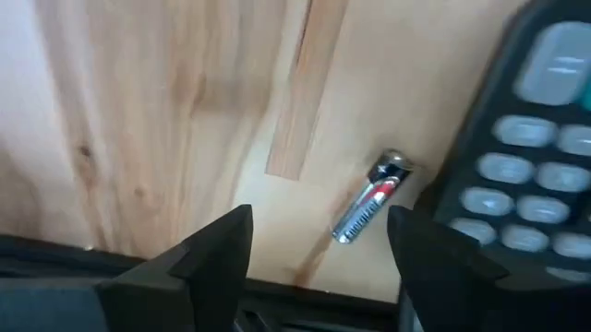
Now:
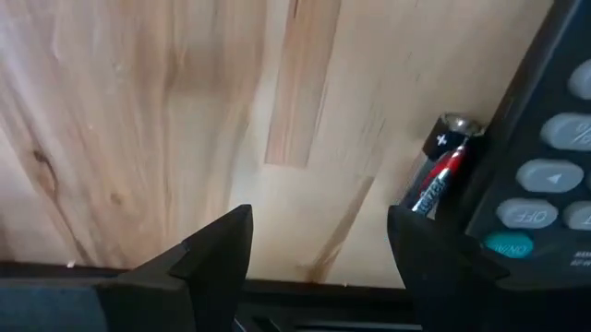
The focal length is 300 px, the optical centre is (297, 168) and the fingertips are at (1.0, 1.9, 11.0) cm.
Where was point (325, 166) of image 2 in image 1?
[314, 181]
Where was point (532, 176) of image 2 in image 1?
[470, 200]
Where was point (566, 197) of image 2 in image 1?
[499, 220]
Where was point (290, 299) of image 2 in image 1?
[277, 299]
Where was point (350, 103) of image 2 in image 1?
[336, 131]
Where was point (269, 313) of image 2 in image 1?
[258, 309]
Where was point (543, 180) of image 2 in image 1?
[479, 203]
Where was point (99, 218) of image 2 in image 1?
[121, 207]
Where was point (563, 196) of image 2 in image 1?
[497, 219]
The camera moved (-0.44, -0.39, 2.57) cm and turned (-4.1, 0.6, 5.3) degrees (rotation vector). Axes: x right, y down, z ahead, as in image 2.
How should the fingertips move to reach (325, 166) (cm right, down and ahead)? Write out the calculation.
In image 1: (314, 181)
Lens distortion: small
With the camera's turn undone = (314, 181) rotated by (4.1, -0.6, -5.3) degrees = (311, 158)
Parallax in x = 311 − 325 = -14 px
Pixels from centre = 311 − 297 = 14 px
Depth = (focal length × move right − pixels from centre × move ahead) / parallax = (300 × (-0.44) − 14 × 2.57) / (-14) = (-132 − 35.98) / (-14) = -167.98 / (-14) = 12.0 cm
Right of the camera = (x − centre x) × depth / focal length = (325 − 297) × 12.0 / 300 = 1.1 cm
Down from the camera = (y − centre y) × depth / focal length = (166 − 168) × 12.0 / 300 = -0.1 cm
Offset = (right, down, depth) − fingertips = (1.1, -0.1, 12.0) − (1.0, 1.9, 11.0) = (0.1, -2.0, 1.0) cm
Is that point where the fingertips would close? no
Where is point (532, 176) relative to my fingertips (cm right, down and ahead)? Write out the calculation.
In image 1: (470, 200)
Lens distortion: small
With the camera's turn undone = (470, 200) rotated by (4.1, -0.6, -5.3) degrees = (467, 163)
Parallax in x = 467 − 532 = -65 px
Pixels from centre = 467 − 297 = 170 px
Depth = (focal length × move right − pixels from centre × move ahead) / parallax = (300 × (-0.44) − 170 × 2.57) / (-65) = (-132 − 436.9) / (-65) = -568.9 / (-65) = 8.8 cm
Right of the camera ≈ 7.0 cm
Down from the camera ≈ 0.2 cm
Offset = (right, down, depth) − fingertips = (7.0, 0.2, 8.8) − (1.0, 1.9, 11.0) = (6.0, -1.7, -2.2) cm
Is that point where the fingertips would close? no
